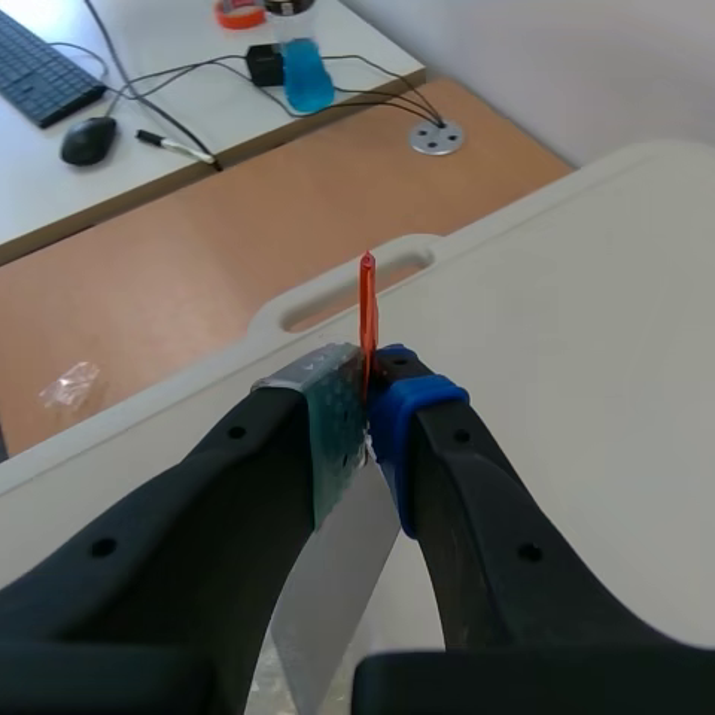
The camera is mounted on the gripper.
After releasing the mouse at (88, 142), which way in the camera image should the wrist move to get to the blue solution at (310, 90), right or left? right
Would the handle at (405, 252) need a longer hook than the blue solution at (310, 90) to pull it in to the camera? no
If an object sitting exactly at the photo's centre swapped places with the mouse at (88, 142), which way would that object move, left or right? left
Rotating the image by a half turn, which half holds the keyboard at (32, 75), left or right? right
